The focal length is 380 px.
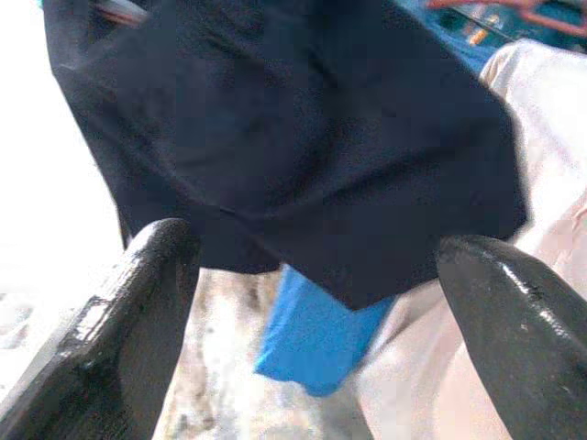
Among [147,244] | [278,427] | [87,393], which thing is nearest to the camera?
[87,393]

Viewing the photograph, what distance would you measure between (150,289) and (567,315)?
0.072 metres

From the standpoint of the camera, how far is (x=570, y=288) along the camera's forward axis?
0.219ft

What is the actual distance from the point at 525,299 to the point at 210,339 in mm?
821

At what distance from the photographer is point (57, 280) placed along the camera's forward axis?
824 millimetres

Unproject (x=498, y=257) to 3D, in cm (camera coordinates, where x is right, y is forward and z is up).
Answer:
(4.3, 7.9, -0.8)

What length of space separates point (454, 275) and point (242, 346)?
791 mm

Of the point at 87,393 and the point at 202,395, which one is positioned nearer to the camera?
the point at 87,393

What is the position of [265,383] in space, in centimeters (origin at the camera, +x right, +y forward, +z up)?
(-6.7, 78.2, -34.4)

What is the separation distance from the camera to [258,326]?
85.9cm

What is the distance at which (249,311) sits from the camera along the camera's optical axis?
0.882 m

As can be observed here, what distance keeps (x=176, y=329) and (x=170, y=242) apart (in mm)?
20

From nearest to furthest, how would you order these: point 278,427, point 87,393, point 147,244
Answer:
point 87,393, point 147,244, point 278,427

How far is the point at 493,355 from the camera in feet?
0.253

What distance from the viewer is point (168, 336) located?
77 millimetres

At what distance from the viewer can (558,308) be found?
6.3 centimetres

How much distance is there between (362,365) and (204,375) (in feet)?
1.060

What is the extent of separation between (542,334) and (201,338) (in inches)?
32.55

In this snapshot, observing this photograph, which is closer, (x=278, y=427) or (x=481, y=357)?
(x=481, y=357)

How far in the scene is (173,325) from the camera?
80 millimetres

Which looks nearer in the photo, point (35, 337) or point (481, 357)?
point (481, 357)

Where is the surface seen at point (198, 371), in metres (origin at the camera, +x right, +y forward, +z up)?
(-0.204, 0.765, -0.312)

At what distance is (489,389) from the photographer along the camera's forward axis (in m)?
0.078
